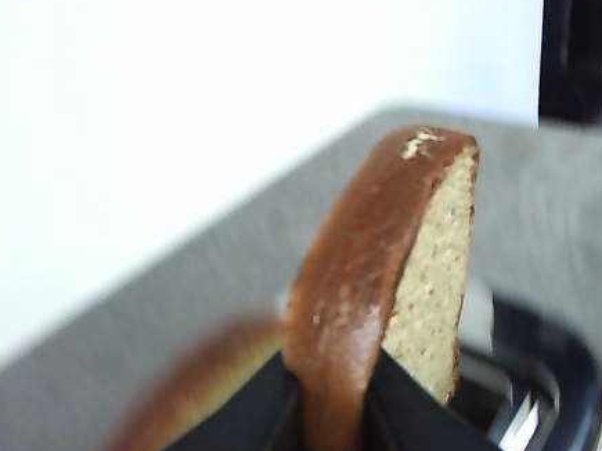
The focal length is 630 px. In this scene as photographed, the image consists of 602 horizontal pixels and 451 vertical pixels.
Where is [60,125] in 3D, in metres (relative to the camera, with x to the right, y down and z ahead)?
(-0.219, -0.092, 0.586)

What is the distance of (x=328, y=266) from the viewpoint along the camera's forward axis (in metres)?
0.103

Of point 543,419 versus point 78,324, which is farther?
point 78,324

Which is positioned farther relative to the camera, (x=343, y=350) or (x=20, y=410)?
(x=20, y=410)

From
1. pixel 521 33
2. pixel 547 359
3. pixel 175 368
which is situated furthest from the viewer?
pixel 521 33

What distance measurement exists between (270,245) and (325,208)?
0.096 metres

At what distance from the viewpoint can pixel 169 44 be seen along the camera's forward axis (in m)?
0.656

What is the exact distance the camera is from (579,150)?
0.783 m

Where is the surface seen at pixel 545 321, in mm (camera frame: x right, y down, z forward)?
(109, 43, 277)

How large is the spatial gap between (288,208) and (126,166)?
204mm

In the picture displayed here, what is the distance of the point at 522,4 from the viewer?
135.6 cm

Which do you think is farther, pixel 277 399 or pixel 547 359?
pixel 547 359

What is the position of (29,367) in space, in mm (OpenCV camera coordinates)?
(-247, 130, 588)

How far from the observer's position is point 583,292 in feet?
1.829

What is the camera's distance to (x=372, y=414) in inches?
3.90

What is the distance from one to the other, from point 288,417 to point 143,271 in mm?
619

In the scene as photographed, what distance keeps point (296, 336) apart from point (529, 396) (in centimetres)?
17.4

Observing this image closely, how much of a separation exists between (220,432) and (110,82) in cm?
57.5

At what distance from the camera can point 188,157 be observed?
2.353 ft

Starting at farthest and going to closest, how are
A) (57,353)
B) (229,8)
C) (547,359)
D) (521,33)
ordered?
(521,33) → (229,8) → (57,353) → (547,359)

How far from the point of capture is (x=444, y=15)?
1095mm

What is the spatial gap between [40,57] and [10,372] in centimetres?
28.4

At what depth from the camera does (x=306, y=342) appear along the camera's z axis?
10.0cm
